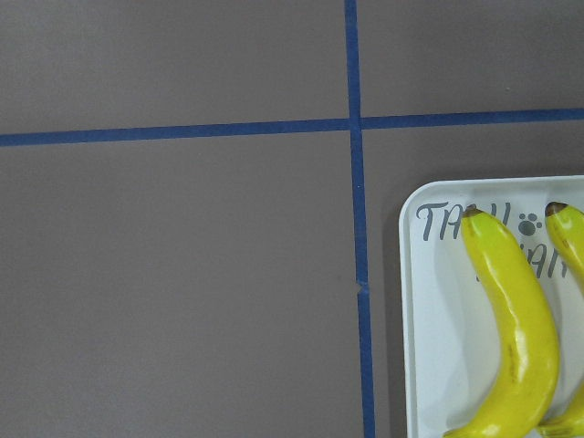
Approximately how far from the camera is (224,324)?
355mm

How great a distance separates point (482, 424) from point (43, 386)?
14.21 inches

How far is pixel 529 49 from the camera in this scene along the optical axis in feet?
1.148

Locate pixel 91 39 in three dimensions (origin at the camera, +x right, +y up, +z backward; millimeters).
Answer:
(-166, 150, -350)

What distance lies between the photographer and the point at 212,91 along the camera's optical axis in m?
0.350

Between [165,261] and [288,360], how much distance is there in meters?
0.132

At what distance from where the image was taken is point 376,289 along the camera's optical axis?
1.161 ft

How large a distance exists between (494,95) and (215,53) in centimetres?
23.2

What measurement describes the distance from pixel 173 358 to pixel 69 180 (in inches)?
6.75

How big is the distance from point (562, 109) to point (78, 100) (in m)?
0.402

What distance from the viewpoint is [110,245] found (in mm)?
353

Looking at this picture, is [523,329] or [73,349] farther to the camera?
[73,349]

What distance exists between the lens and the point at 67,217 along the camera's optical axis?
0.353 meters

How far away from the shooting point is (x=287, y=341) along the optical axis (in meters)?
0.355

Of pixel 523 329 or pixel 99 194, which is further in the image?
pixel 99 194

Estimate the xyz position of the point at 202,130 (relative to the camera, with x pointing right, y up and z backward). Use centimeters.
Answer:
(-7.5, 7.5, -35.1)

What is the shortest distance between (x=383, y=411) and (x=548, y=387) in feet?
0.424

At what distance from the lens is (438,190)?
34.9 cm

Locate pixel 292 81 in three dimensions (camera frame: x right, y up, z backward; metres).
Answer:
(0.000, 0.115, -0.350)

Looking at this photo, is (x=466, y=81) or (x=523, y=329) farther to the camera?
(x=466, y=81)

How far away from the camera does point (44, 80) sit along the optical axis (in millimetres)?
350
